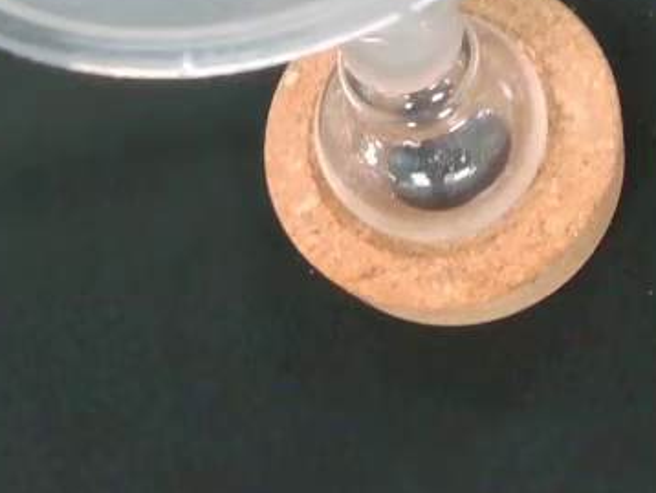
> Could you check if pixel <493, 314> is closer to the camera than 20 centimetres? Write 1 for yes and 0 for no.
0
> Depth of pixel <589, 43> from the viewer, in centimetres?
around 24.4 centimetres
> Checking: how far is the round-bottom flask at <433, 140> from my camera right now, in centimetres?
around 23.5 centimetres
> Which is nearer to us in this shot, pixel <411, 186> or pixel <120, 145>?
pixel <411, 186>
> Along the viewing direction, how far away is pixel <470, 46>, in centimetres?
around 21.9 centimetres
